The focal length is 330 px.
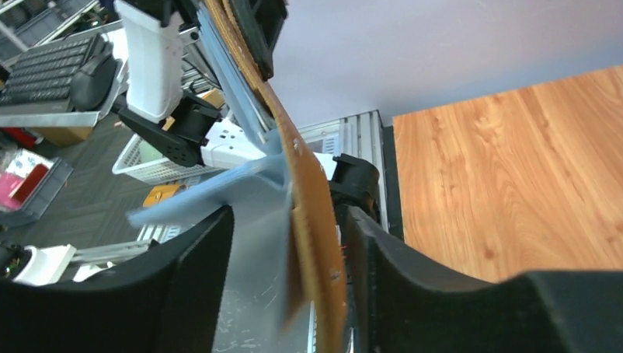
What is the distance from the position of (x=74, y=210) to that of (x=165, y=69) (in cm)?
295.4

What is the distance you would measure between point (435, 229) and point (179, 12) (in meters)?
0.456

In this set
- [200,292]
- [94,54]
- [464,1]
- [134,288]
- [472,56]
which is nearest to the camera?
[134,288]

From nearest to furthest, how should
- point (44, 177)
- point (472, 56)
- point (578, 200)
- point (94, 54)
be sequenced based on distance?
point (578, 200), point (94, 54), point (472, 56), point (44, 177)

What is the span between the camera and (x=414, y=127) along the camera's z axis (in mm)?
691

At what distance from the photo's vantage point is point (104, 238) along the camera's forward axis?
228.2 cm

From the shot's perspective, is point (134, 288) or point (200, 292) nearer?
point (134, 288)

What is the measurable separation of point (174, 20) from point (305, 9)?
0.339 m

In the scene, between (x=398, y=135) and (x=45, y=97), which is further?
(x=398, y=135)

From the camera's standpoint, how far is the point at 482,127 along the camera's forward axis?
2.051 ft

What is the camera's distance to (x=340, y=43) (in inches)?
25.75

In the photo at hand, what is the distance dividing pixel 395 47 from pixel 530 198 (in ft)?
1.185

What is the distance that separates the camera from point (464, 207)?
1.755 feet

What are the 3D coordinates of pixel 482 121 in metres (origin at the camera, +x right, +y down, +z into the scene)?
(0.323, -0.104, 0.635)

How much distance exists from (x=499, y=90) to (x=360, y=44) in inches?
12.10

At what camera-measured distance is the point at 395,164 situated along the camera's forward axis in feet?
2.148

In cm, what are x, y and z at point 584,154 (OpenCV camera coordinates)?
(41.9, -3.4, 51.7)

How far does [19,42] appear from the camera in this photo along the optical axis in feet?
10.624

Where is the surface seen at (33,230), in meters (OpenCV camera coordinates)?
(-2.352, 0.456, 2.749)

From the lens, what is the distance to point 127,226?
7.440ft

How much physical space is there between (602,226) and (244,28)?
51.9 cm

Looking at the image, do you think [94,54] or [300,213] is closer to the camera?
[300,213]

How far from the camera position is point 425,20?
607 millimetres
